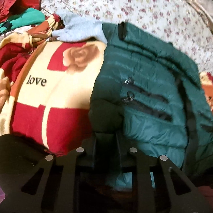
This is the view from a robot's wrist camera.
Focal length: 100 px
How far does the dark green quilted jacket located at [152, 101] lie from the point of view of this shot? ~0.178 m
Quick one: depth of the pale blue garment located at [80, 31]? ~0.327 m
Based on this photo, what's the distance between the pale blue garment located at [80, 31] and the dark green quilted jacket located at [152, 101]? ~0.391 m
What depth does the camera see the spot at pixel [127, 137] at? ~0.139 m
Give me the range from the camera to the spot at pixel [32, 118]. ~0.148 m
